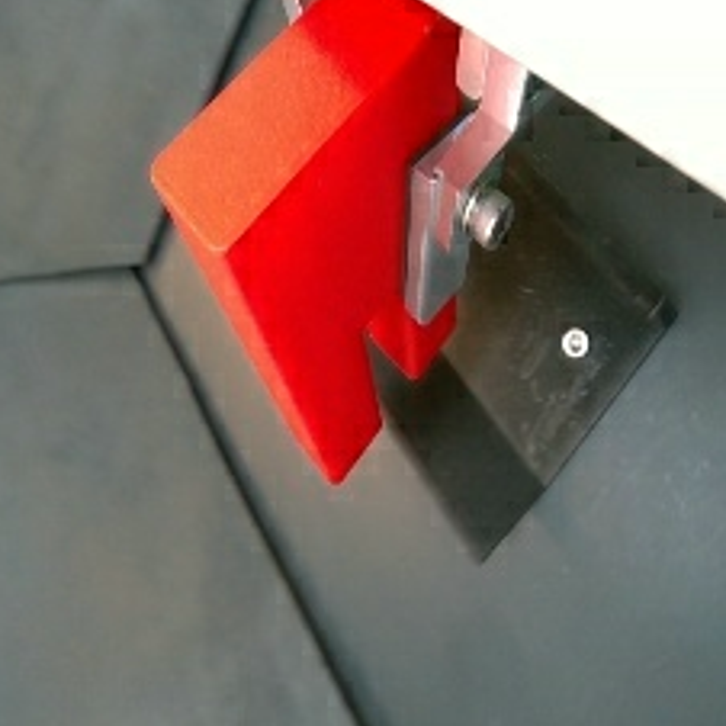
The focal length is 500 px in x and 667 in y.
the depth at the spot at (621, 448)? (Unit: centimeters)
21.1 cm.

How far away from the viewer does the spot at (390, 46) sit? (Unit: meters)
0.101 m.

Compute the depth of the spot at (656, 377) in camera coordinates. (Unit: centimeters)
20.3 cm.

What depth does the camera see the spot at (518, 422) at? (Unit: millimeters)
229 mm.

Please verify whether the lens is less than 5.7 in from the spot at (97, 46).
No.

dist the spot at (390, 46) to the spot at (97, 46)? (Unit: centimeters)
32.1 cm.

